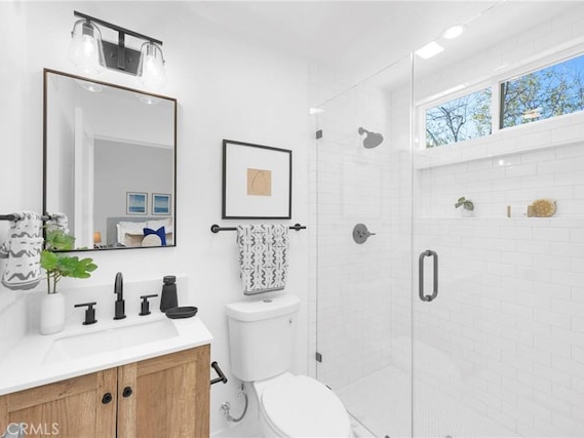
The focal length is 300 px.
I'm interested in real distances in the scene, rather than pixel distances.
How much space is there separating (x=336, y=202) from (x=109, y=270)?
53.6 inches

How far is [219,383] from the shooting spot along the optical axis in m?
1.73

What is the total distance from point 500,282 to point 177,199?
183 centimetres

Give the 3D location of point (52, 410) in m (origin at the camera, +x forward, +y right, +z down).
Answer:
(0.93, -0.73, 0.58)

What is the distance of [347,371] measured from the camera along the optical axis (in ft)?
6.58

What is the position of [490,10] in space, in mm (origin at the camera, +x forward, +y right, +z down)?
(1448, 974, -1023)

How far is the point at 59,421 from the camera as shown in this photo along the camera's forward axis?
36.8 inches

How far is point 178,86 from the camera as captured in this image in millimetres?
1611

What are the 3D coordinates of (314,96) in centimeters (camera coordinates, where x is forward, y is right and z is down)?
(211, 16, -86)

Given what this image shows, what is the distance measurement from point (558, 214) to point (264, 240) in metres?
1.53

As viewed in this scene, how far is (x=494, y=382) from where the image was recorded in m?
1.65

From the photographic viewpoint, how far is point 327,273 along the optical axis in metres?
2.07

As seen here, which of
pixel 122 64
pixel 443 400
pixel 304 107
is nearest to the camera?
pixel 122 64

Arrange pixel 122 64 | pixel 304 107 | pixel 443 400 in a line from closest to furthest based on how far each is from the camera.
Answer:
1. pixel 122 64
2. pixel 443 400
3. pixel 304 107

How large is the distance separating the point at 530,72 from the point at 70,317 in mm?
2550

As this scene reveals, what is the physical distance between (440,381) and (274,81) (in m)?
2.09

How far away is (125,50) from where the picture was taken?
56.0 inches

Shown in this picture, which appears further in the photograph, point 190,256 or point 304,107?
point 304,107

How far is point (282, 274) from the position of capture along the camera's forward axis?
186 cm

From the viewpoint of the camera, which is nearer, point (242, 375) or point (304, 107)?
point (242, 375)

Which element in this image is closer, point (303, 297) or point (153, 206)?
point (153, 206)

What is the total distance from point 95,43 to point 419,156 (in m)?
1.69

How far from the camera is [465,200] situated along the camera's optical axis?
1.73 metres
